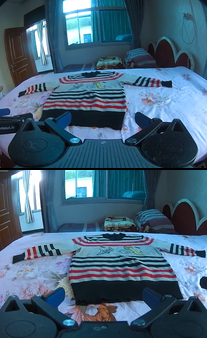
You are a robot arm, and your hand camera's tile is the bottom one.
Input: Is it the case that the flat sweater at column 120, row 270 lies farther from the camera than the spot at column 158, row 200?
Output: no
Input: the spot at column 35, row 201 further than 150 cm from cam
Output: yes
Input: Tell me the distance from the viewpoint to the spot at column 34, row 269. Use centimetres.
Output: Maybe 43.1 cm.
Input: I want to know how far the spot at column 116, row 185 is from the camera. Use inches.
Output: Somewhere near 78.0 in.
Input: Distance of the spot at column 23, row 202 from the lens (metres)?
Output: Approximately 3.081 m.
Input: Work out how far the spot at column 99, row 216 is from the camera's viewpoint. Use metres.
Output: 2.084 m from the camera.
